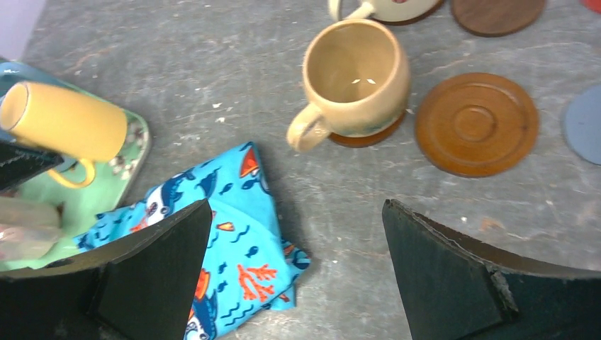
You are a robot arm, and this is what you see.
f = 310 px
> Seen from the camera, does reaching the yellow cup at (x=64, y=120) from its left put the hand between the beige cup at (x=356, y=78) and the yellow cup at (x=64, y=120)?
No
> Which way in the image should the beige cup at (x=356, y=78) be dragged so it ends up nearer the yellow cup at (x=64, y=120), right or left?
Left
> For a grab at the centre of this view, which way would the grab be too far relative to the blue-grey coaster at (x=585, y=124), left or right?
Left
